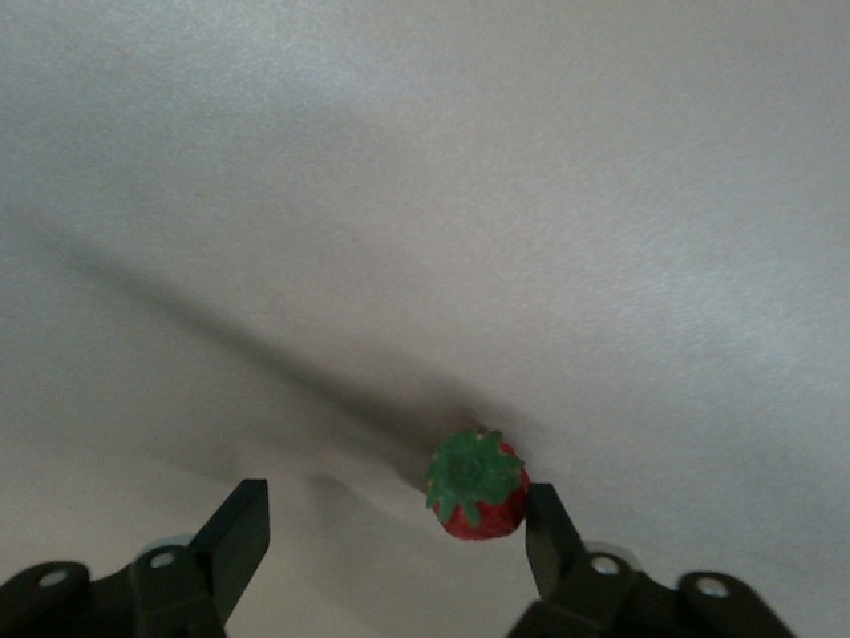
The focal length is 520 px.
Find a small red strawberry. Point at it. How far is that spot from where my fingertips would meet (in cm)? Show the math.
Where the fingertips would meet: pixel (396, 519), depth ≈ 16.4 cm
Small red strawberry: pixel (477, 485), depth ≈ 14.5 cm
Forward = object depth − fingertip depth = 14.5 − 16.4 = -1.9 cm
Right of the fingertips ≈ 2.4 cm
Down from the fingertips ≈ -1.7 cm
Distance = √(forward² + right² + down²) = √((-1.9)² + 2.4² + (-1.7)²) = 3.5 cm
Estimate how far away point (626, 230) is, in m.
0.152
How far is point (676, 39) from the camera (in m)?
0.141
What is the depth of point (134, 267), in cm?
15.6
